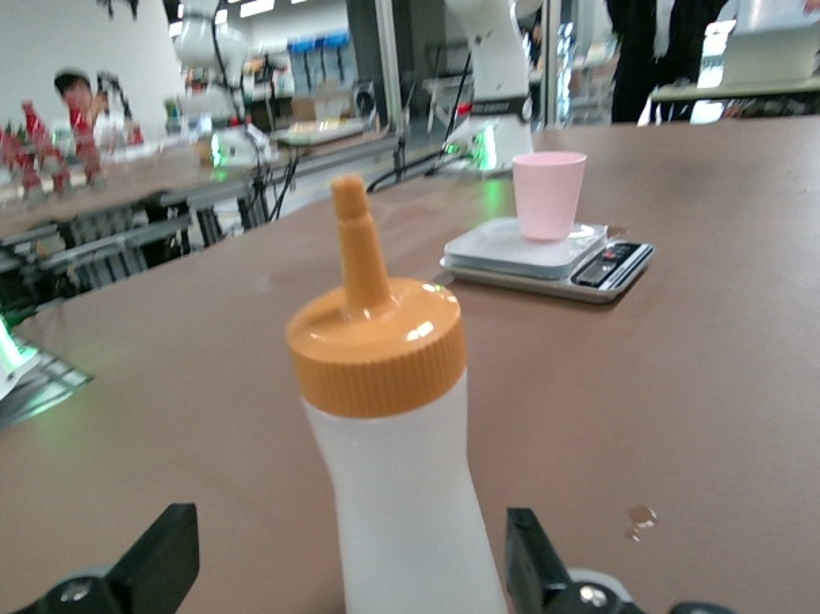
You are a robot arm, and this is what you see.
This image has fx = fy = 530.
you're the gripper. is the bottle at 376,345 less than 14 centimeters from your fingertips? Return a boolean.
True

